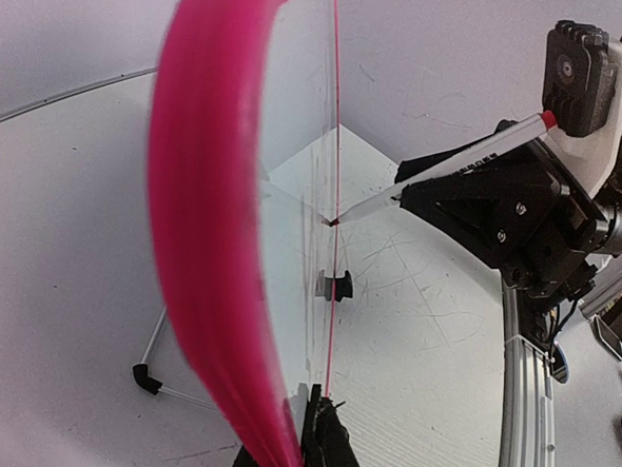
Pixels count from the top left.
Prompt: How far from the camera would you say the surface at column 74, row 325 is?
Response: 22.3 centimeters.

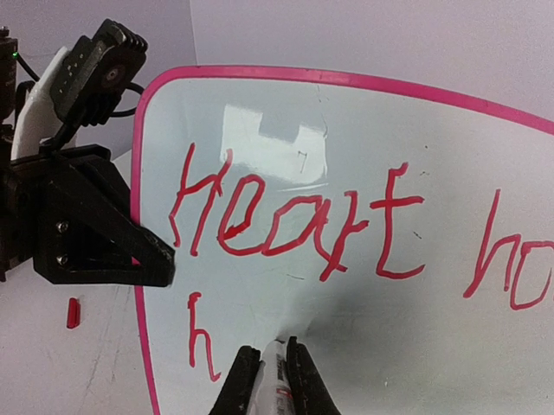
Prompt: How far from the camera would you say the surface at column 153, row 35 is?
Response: 53.6 centimeters.

